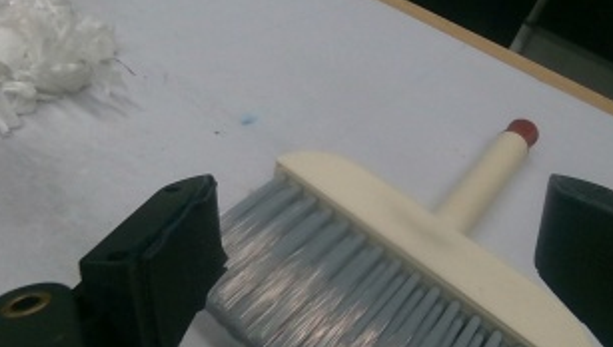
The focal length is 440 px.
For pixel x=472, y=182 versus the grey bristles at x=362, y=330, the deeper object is pixel x=472, y=182.
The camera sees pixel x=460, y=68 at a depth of 0.380 m.
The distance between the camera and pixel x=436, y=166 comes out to 0.267 m.
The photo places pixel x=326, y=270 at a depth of 0.173 m.
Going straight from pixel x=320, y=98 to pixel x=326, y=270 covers 0.154 m.
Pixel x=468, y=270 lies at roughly 0.177 m from the camera.
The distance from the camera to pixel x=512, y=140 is 0.282 m.
